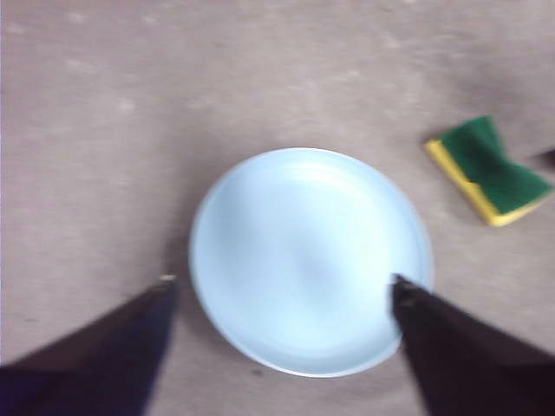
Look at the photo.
- does the tool need to go right to center on the plate at (303, 233)
- yes
- Left/right offset of the sponge at (504, 190) with respect to the end effector? Tell me briefly.
- My estimate is 0.210 m to the right.
- How far forward must the end effector still travel before its fingertips draw even with the sponge at (504, 190)? Tell me briefly.
- 0.246 m.
- What's the depth of the plate at (303, 233) in this frame? Tell me briefly.
- I'd estimate 0.366 m.
